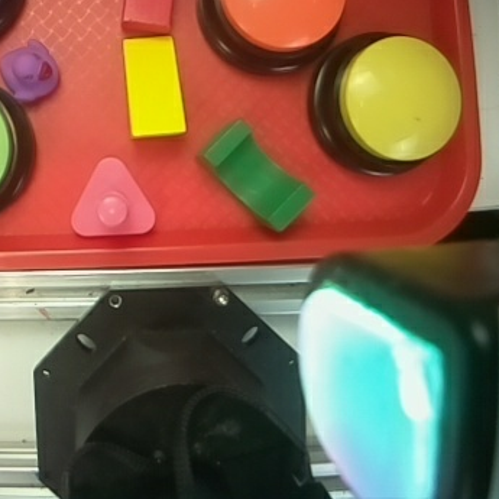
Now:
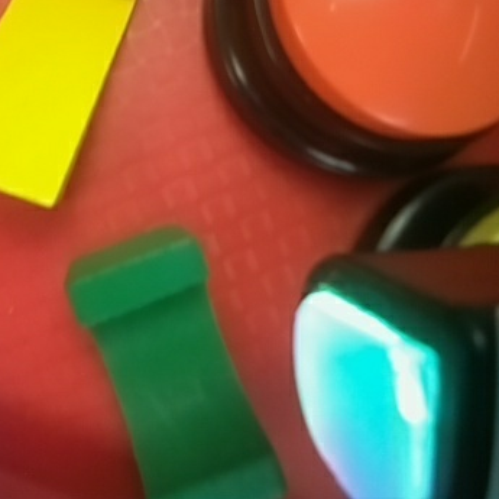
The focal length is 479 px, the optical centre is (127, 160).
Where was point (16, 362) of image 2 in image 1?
[191, 205]
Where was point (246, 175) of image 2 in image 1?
[249, 90]
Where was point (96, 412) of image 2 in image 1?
[232, 211]
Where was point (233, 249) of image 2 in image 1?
[257, 122]
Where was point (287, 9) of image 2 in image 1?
[237, 23]
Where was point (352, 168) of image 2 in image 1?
[292, 67]
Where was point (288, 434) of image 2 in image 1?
[315, 188]
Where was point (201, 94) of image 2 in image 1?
[216, 65]
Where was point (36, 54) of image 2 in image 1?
[148, 80]
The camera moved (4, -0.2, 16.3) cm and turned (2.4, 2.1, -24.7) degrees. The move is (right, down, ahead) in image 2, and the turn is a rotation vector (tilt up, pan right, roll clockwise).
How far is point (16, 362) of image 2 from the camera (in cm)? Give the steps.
Same point in image 1: (191, 205)
Lens distortion: small
Corrected for the turn = (191, 205) rotated by (-2.4, -2.1, 24.7) degrees = (145, 244)
Disparity in x = 145 − 16 = 129 px
Pixels from centre = 145 − 127 = 18 px
Depth = (focal length × move right − pixels from centre × move ahead) ÷ disparity = (479 × 4 − 18 × 16.3) ÷ 129 = (1916 − 293.4) ÷ 129 = 1622.6 ÷ 129 = 12.6 cm
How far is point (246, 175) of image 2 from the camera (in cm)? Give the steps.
Same point in image 1: (249, 90)
Lens distortion: small
Corrected for the turn = (249, 90) rotated by (-2.4, -2.1, 24.7) degrees = (244, 163)
Disparity in y = 163 − 175 = -12 px
Pixels from centre = 163 − 160 = 3 px
Depth = (focal length × move down − pixels from centre × move ahead) ÷ disparity = (479 × (-0.2) − 3 × 16.3) ÷ (-12) = (-95.8 − 48.9) ÷ (-12) = -144.7 ÷ (-12) = 12.1 cm
